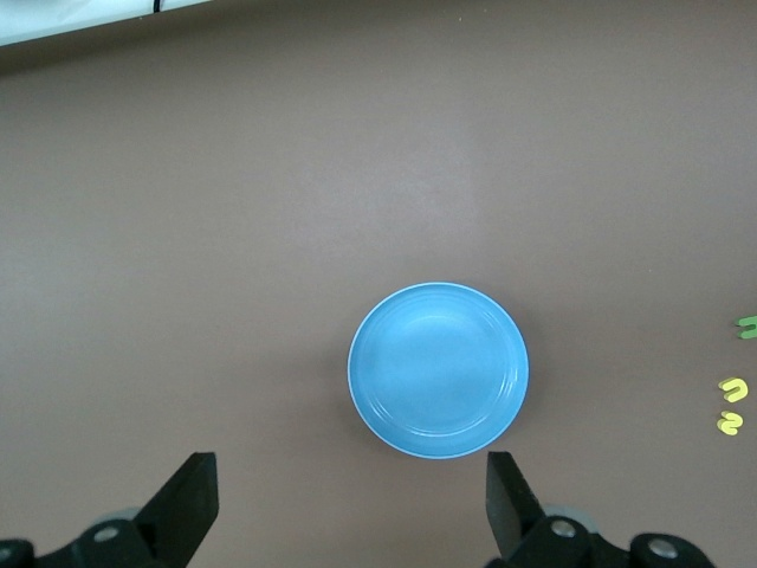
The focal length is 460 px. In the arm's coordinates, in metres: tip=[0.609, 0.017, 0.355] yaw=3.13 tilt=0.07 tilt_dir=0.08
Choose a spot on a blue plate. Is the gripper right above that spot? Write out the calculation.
Blue plate: at (438, 366)
Where the gripper would land: (394, 314)
Error right in the picture: about 0.048 m
Error up in the picture: about -0.059 m
Picture right, in the arm's axes = (cos(yaw), sin(yaw)) = (cos(3.13), sin(3.13)) = (-1.000, 0.012)
Picture up, in the arm's axes = (-sin(yaw), cos(yaw)) = (-0.012, -1.000)
Move = error right * picture right + error up * picture up = 0.048 * (-1.000, 0.012) + (-0.059) * (-0.012, -1.000) = (-0.047, 0.060) m
Target = tip + move = (0.609, 0.017) + (-0.047, 0.060) = (0.562, 0.077) m
Distance to move = sqrt((-0.047)^2 + 0.060^2) = 0.076 m
Lined up (within 0.02 m)? 0.076 >= 0.02, so no
